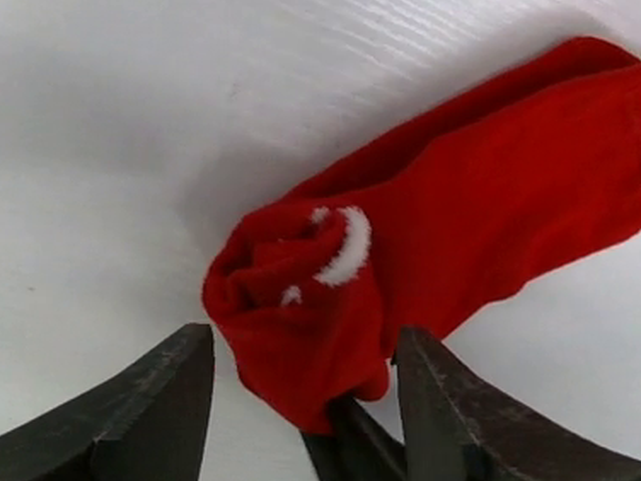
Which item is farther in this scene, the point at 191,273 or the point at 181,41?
the point at 191,273

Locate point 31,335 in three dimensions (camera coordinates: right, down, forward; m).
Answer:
(-0.087, 0.029, 0.200)

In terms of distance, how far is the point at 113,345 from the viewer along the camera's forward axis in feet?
0.69

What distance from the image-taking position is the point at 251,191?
0.625 ft

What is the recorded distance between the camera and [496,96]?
0.19 meters

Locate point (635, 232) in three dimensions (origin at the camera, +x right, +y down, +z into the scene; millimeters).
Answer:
(103, -2, 216)

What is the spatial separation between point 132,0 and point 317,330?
0.304 feet

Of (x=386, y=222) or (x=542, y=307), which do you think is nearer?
(x=386, y=222)

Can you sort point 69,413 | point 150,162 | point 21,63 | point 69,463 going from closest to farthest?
point 69,463
point 69,413
point 21,63
point 150,162

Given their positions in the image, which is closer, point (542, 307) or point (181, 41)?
point (181, 41)

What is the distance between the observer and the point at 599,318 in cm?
24.9

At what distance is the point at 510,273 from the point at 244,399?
101mm

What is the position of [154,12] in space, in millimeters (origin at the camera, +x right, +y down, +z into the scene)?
(-39, -54, 160)

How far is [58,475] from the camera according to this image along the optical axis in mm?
69

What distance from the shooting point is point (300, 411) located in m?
0.19

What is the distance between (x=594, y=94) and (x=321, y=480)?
0.13 m

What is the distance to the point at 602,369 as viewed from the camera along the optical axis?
266 millimetres

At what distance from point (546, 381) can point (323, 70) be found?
160mm

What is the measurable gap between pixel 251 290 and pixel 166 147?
4.4cm

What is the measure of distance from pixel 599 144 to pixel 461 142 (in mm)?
43

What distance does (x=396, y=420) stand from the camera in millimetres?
254

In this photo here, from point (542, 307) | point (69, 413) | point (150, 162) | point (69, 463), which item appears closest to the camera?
point (69, 463)

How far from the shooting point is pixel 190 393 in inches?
4.89
